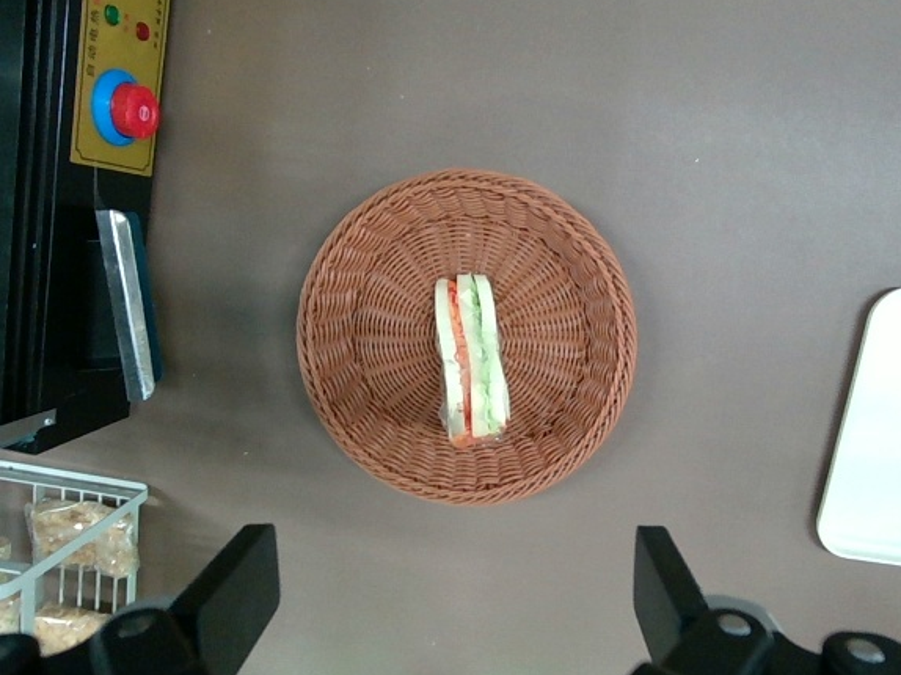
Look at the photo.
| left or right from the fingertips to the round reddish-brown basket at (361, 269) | Left. |
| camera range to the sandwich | 49.1 cm. |
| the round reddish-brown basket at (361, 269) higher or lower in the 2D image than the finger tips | Higher. |
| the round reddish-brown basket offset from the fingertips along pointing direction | 40.5 cm. |
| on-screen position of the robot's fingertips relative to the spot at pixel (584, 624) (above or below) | Above. |
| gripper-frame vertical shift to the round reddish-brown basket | Up 5.0 cm. |
